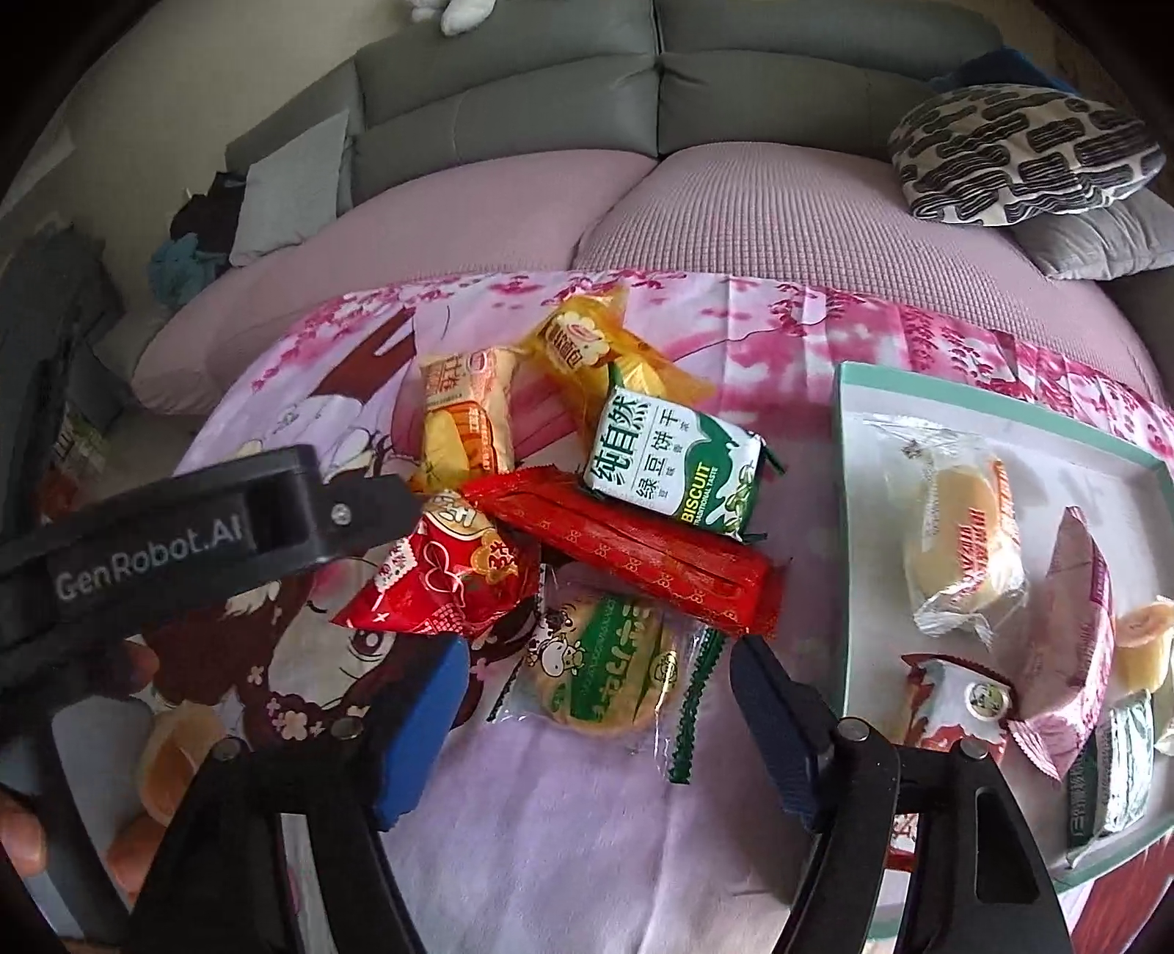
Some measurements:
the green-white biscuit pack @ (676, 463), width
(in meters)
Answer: 0.041 meters.
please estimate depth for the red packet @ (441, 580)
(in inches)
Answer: 5.8 inches.
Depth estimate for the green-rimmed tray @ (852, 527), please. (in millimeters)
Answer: 146 millimeters.
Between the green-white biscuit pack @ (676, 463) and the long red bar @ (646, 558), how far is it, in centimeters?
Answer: 4.0 centimeters.
